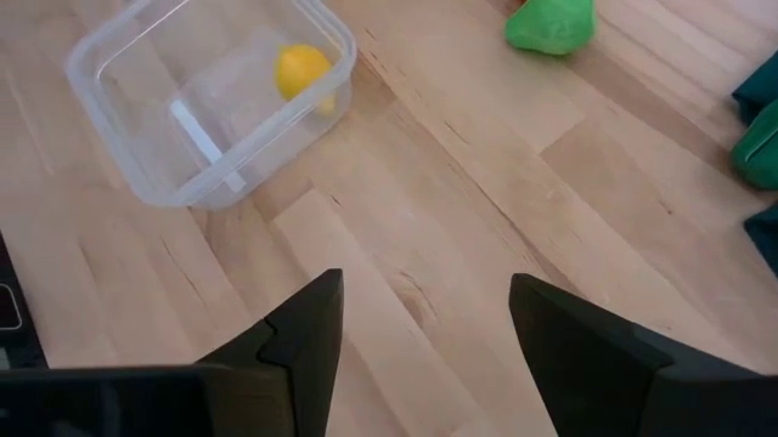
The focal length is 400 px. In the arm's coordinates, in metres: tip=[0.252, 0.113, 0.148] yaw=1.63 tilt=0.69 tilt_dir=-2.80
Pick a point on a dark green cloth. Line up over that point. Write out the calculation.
Dark green cloth: at (755, 95)
Where the gripper would land: (457, 321)
Error right in the image ≈ 0.194 m
Error up in the image ≈ 0.137 m
Image right, in the arm's axes = (cos(yaw), sin(yaw)) = (cos(1.63), sin(1.63)) = (-0.059, 0.998)
Image up, in the arm's axes = (-sin(yaw), cos(yaw)) = (-0.998, -0.059)
Move = error right × image right + error up × image up = 0.194 × (-0.059, 0.998) + 0.137 × (-0.998, -0.059) = (-0.148, 0.186) m
Target = tip + move = (0.252, 0.113) + (-0.148, 0.186) = (0.104, 0.299) m
Distance to move = √((-0.148)² + 0.186²) = 0.238 m
Lined up to begin with (within 0.02 m)? 0.238 ≥ 0.02, so no
